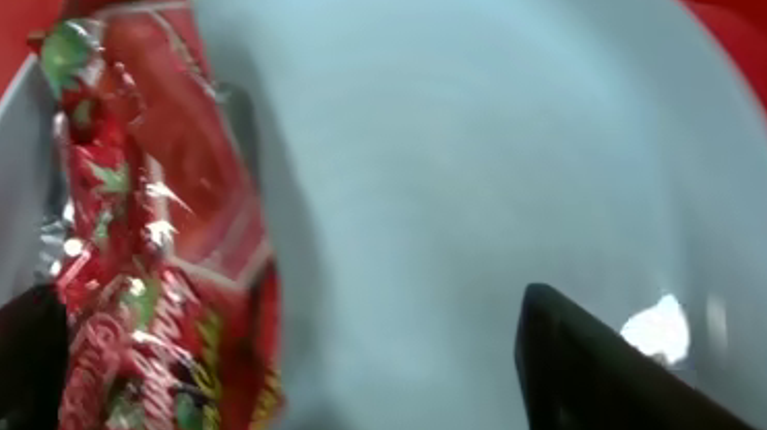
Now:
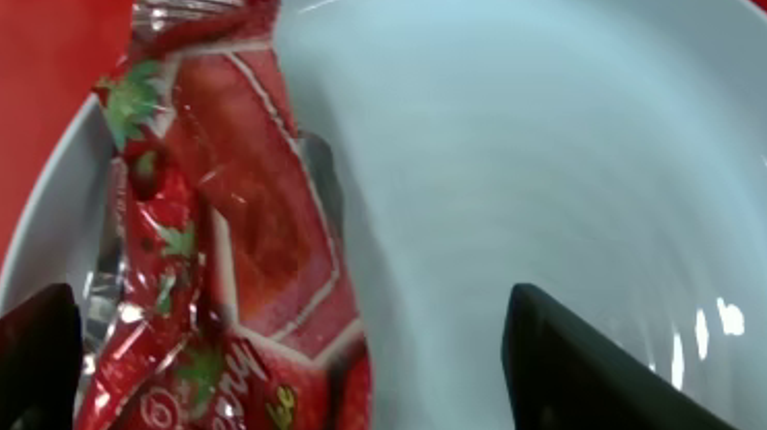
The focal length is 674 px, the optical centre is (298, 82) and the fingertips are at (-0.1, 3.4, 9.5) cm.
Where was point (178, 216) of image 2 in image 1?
[113, 158]
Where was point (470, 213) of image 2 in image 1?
[382, 153]
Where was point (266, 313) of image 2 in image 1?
[194, 244]
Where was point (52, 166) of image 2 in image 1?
out of view
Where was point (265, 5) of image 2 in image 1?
out of view
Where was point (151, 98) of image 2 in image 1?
[82, 51]
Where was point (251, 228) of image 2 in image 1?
[177, 166]
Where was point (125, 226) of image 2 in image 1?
[67, 170]
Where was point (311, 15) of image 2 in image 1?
out of view
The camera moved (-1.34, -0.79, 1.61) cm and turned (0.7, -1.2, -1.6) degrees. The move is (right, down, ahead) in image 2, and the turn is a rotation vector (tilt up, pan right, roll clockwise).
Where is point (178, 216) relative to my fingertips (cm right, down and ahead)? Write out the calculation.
Same point in image 1: (113, 158)
Lens distortion: small
Without the rotation = (113, 158) rotated by (-0.7, 1.2, 1.6) degrees = (126, 161)
Shift in y = 161 - 216 = -55 px
Pixels from centre = 161 - 82 = 79 px
Depth = (focal length * move down - pixels from centre * move ahead) / shift = (674 * (-0.79) - 79 * 1.61) / (-55) = (-532.46 - 127.19) / (-55) = -659.65 / (-55) = 12.0 cm
Right of the camera = (x - centre x) * depth / focal length = (178 - 298) * 12.0 / 674 = -2.1 cm
Down from the camera = (y - centre y) * depth / focal length = (216 - 82) * 12.0 / 674 = 2.4 cm
Offset = (right, down, depth) - fingertips = (-2.1, 2.4, 12.0) - (-0.1, 3.4, 9.5) = (-2.0, -1.0, 2.5) cm
Is that point where the fingertips would close? no
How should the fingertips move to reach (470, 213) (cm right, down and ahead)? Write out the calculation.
Same point in image 1: (382, 153)
Lens distortion: small
Without the rotation = (382, 153) rotated by (-0.7, 1.2, 1.6) degrees = (394, 164)
Shift in x = 394 - 470 = -76 px
Pixels from centre = 394 - 298 = 96 px
Depth = (focal length * move right - pixels from centre * move ahead) / shift = (674 * (-1.34) - 96 * 1.61) / (-76) = (-903.16 - 154.56) / (-76) = -1057.72 / (-76) = 13.9 cm
Right of the camera = (x - centre x) * depth / focal length = (470 - 298) * 13.9 / 674 = 3.5 cm
Down from the camera = (y - centre y) * depth / focal length = (213 - 82) * 13.9 / 674 = 2.7 cm
Offset = (right, down, depth) - fingertips = (3.5, 2.7, 13.9) - (-0.1, 3.4, 9.5) = (3.6, -0.7, 4.4) cm
Is that point where the fingertips would close? no
